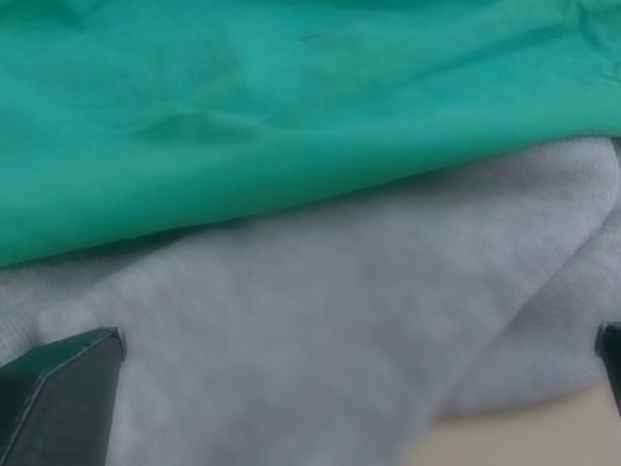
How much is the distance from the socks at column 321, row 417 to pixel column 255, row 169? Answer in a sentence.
The direct distance between the socks at column 321, row 417 and pixel column 255, row 169 works out to 2.9 in.
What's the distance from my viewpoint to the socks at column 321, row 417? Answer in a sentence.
Seen from the camera, the socks at column 321, row 417 lie at a depth of 5.9 in.
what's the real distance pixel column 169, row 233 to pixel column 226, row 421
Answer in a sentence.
Pixel column 169, row 233 and pixel column 226, row 421 are 2.6 in apart.
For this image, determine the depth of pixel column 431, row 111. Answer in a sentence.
Pixel column 431, row 111 has a depth from the camera of 7.9 in.
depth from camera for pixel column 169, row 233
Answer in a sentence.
Pixel column 169, row 233 lies at roughly 7.7 in from the camera.
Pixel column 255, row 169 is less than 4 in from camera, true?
No.
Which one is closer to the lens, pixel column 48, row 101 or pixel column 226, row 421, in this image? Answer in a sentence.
Comparing pixel column 48, row 101 and pixel column 226, row 421, the smaller distance from the camera belongs to pixel column 226, row 421.
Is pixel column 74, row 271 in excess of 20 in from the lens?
No.
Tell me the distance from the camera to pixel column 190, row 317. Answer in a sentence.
Pixel column 190, row 317 appears at a camera distance of 6.7 in.
